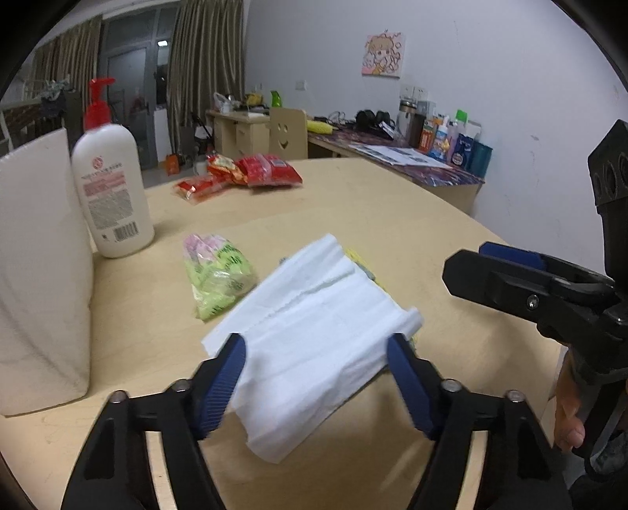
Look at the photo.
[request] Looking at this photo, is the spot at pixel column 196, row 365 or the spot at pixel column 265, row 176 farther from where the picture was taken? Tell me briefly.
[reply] The spot at pixel column 265, row 176, I'd say.
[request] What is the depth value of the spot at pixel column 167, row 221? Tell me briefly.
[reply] Roughly 270 mm from the viewpoint.
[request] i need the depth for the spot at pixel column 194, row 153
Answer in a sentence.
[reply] Its depth is about 2486 mm.
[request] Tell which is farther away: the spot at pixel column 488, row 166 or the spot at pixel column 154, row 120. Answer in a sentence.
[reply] The spot at pixel column 154, row 120 sits farther back.
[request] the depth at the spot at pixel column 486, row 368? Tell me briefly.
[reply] 153 mm from the camera.
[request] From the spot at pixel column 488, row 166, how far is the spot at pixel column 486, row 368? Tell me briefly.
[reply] About 992 mm.
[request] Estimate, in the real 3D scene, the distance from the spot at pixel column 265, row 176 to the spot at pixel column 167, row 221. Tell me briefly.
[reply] ~154 mm
